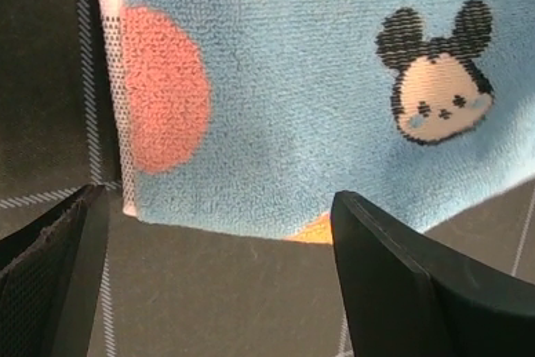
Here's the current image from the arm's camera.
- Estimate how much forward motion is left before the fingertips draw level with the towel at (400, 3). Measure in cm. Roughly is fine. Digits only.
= 7
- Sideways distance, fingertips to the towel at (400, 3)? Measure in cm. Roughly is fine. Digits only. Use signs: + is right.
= 6
